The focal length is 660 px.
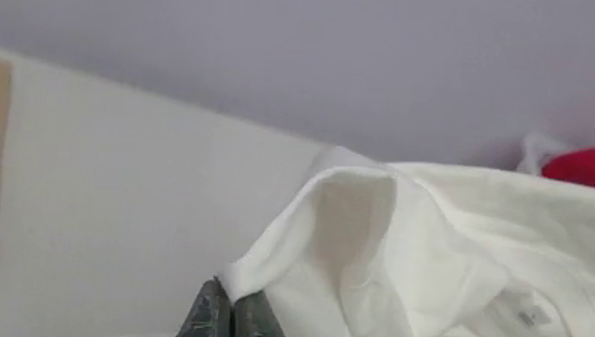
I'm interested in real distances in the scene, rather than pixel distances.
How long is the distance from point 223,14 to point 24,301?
0.349 metres

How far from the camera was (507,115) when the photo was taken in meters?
0.847

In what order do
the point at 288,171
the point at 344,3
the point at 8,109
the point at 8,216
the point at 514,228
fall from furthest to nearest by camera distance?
the point at 288,171 > the point at 344,3 > the point at 8,109 > the point at 8,216 > the point at 514,228

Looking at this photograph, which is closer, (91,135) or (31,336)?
(31,336)

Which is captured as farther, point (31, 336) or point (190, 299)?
point (190, 299)

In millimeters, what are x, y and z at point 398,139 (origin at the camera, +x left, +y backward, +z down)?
(-127, -855, -35)

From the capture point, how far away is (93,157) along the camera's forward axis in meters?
0.628

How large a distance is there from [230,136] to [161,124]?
84 mm

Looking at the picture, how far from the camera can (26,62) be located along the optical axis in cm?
66.2

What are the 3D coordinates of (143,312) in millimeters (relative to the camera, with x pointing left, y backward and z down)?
(135, -551, 125)

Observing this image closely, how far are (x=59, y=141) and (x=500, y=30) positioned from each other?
1.573ft

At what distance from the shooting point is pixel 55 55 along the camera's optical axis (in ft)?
2.258

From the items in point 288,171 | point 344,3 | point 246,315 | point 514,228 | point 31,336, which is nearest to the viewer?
point 246,315

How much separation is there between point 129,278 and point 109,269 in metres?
0.019

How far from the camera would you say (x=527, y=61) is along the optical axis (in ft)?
2.559

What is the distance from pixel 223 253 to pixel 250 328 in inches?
21.06

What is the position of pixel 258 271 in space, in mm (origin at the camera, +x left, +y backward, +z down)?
(9, -139, 22)

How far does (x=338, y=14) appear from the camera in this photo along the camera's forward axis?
699 millimetres

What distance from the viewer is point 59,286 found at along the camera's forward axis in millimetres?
527

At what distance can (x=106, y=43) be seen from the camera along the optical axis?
686 mm

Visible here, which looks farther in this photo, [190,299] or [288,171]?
[288,171]

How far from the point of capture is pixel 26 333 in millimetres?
488

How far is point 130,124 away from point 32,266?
0.207 metres
